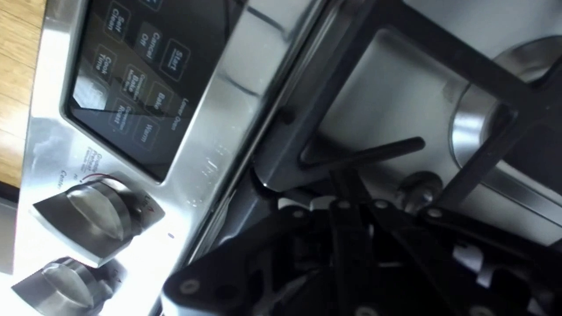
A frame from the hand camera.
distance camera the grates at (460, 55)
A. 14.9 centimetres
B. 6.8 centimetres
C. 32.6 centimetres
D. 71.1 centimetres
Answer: A
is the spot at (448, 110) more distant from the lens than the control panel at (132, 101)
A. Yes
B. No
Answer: A
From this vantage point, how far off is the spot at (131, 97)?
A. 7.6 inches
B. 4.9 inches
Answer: A
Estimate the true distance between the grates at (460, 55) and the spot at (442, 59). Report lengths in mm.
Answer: 8 millimetres.
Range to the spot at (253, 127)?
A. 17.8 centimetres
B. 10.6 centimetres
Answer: A
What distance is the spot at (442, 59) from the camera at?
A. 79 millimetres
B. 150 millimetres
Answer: B
